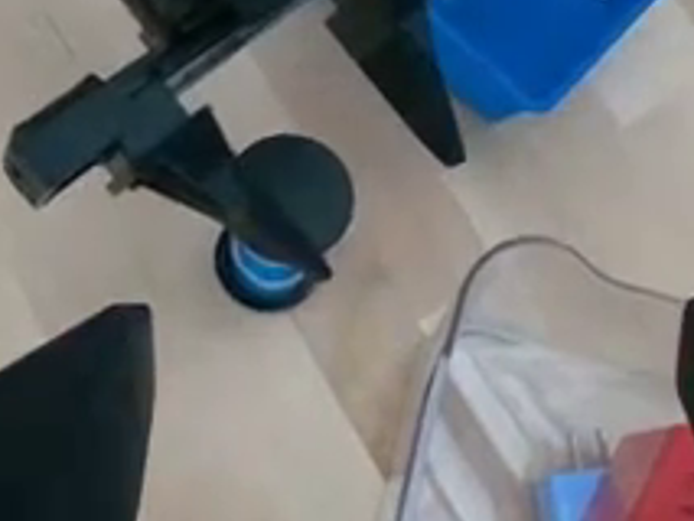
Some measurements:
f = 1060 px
Q: Need depth of pixel (x=542, y=457) from the camera. In m, please.
A: Approximately 0.467 m.
Q: Is pixel (x=399, y=89) located more distant from the camera compared to pixel (x=259, y=460)?
A: No.
Q: Judging by depth only, is pixel (x=259, y=441) nearer to the viewer than pixel (x=298, y=258)?
A: No.
Q: What's the depth of pixel (x=503, y=493) in this frame (m)?
A: Approximately 0.461 m.
